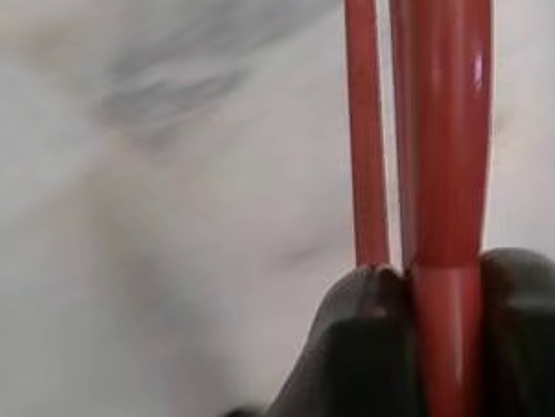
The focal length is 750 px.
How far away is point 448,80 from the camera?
73 mm

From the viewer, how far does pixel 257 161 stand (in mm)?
666

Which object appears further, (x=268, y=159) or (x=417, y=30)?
(x=268, y=159)

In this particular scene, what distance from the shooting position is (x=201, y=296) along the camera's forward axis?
658mm

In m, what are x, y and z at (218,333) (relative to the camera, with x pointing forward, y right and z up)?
(0.653, -0.051, -0.109)

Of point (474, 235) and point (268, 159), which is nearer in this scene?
point (474, 235)

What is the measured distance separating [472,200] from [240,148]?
0.60m

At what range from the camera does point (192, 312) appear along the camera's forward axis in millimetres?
657

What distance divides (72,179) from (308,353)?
0.64m

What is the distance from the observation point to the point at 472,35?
73mm

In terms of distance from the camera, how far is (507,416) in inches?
2.49

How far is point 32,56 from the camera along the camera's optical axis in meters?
0.70

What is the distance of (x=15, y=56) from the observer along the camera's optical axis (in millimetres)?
701

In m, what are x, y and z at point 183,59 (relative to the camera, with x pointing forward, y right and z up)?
(0.683, -0.081, 0.130)

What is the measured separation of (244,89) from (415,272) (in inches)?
24.05

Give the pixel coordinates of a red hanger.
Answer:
(443, 56)
